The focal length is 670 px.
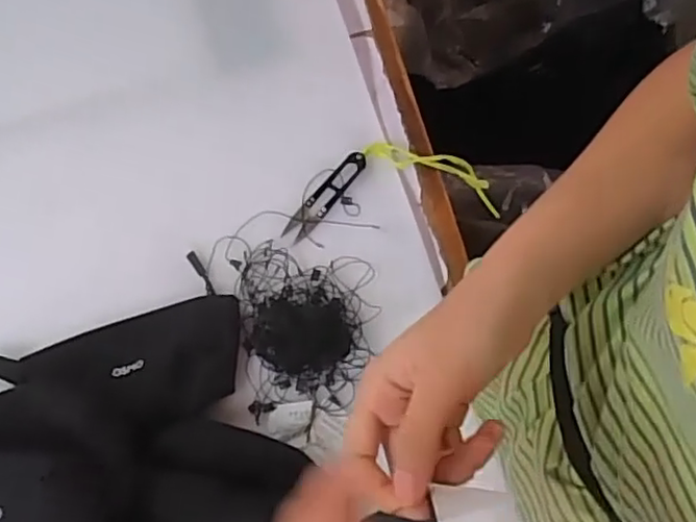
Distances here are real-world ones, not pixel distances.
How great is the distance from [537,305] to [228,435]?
0.289 meters

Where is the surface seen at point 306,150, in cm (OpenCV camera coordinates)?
(-4.3, -11.4, 67.9)

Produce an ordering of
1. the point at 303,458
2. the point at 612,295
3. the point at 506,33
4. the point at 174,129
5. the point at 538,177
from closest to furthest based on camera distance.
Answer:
the point at 612,295 < the point at 303,458 < the point at 174,129 < the point at 538,177 < the point at 506,33

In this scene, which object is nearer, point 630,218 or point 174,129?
point 630,218

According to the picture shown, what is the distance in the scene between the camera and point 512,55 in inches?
46.18

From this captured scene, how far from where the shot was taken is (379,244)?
0.595m

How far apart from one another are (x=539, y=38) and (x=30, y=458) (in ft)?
3.351

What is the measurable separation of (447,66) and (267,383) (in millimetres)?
661

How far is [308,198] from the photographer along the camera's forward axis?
0.610m

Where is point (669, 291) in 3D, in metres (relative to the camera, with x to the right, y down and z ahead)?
(0.126, 0.011, 0.271)

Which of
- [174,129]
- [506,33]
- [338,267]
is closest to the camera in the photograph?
[338,267]

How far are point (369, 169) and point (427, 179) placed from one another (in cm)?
5.6

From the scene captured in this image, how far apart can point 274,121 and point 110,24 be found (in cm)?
19.3

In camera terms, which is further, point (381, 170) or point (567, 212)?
point (381, 170)

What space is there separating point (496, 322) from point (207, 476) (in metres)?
0.288

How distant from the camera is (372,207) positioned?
23.72 inches

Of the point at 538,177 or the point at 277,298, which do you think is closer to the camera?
the point at 277,298

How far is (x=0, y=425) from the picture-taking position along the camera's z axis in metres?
0.503

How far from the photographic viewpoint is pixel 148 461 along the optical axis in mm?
514

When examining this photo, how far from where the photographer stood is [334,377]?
22.88 inches

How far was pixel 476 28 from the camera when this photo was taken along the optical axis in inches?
43.53

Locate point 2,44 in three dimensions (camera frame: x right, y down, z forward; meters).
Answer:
(-0.357, -0.223, 0.661)

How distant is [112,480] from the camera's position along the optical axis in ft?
1.591
